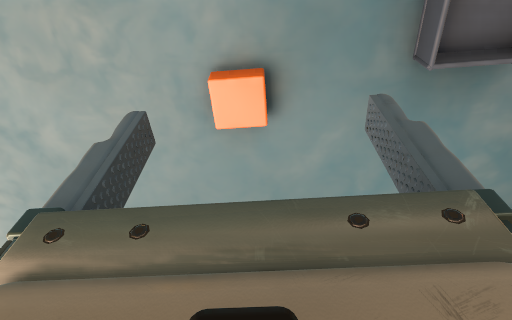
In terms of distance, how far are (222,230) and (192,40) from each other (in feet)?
0.678

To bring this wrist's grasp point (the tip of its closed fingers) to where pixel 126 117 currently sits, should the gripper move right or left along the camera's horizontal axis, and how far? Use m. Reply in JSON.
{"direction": "left", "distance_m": 0.064}

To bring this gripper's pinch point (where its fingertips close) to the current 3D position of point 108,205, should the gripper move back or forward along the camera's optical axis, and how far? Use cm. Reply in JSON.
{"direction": "back", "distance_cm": 4.6}

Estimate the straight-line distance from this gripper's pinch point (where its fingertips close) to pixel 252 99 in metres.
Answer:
0.091

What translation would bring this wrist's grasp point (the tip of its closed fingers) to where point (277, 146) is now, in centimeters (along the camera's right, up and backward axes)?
(2.0, -0.8, -13.6)

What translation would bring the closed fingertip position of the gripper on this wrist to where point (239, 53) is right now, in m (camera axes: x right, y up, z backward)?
(-0.014, 0.063, -0.086)

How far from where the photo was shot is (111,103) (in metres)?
0.274

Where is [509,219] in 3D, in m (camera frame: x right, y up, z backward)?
(0.068, -0.016, -0.084)

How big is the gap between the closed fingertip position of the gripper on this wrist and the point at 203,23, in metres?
0.117

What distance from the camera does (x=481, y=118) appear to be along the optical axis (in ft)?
0.917

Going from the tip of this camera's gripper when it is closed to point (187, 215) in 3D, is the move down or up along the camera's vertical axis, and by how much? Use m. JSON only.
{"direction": "down", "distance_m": 0.034}

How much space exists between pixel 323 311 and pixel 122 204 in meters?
0.099

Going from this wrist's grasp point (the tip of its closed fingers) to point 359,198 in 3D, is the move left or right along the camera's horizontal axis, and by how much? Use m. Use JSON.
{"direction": "right", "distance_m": 0.025}

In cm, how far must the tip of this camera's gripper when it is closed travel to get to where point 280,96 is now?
11.3

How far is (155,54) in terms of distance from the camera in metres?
0.249

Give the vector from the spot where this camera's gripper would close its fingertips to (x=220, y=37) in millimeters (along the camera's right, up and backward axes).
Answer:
(-28, 73, -79)

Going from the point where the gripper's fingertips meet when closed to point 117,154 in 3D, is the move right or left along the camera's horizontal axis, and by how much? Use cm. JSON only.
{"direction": "left", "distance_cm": 5.7}

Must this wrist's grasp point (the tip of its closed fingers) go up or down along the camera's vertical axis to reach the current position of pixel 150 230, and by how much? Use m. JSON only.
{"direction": "down", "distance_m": 0.037}

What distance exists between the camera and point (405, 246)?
0.211ft

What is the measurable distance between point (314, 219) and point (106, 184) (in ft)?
0.269
